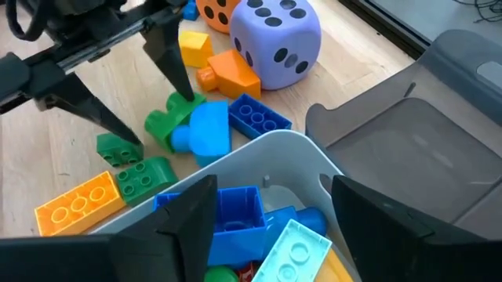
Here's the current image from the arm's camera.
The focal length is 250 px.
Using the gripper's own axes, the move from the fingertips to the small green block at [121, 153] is 0.132 metres to the left, 0.035 metres down and 0.119 metres forward.
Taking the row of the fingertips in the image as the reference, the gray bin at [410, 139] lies above it.
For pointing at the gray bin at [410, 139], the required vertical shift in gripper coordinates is down.
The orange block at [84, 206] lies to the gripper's left.
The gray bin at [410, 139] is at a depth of 0.260 metres.
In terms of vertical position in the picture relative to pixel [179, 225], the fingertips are further up.
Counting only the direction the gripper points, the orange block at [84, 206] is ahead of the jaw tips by 0.083 metres.
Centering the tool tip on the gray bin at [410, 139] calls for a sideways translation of 0.153 metres to the right.
